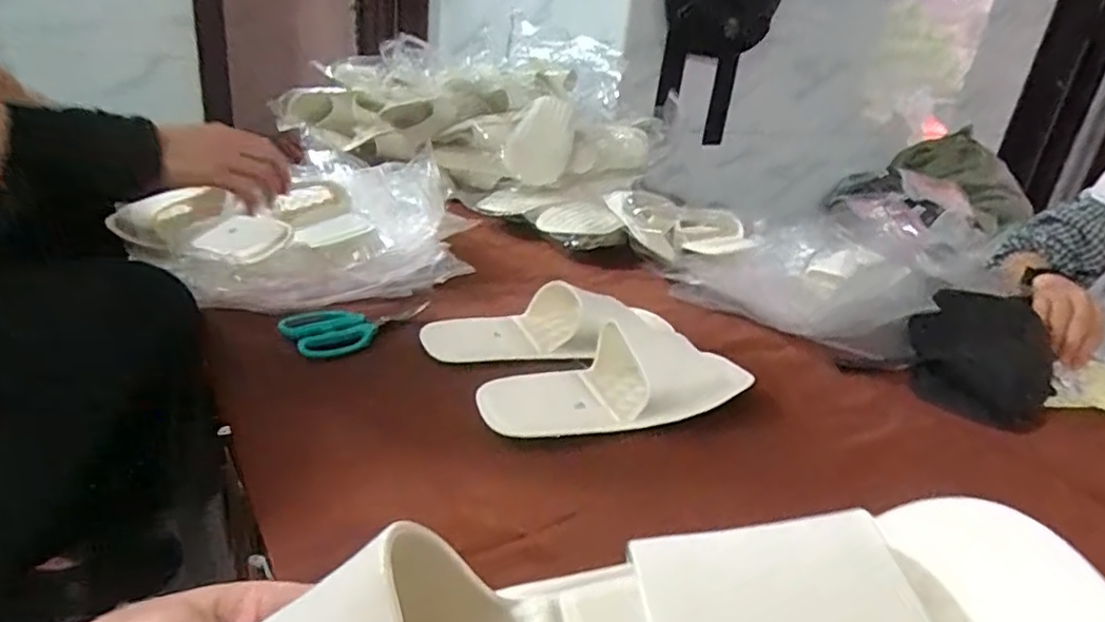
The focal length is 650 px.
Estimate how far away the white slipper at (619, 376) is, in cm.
60.6
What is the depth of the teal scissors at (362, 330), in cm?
69.5
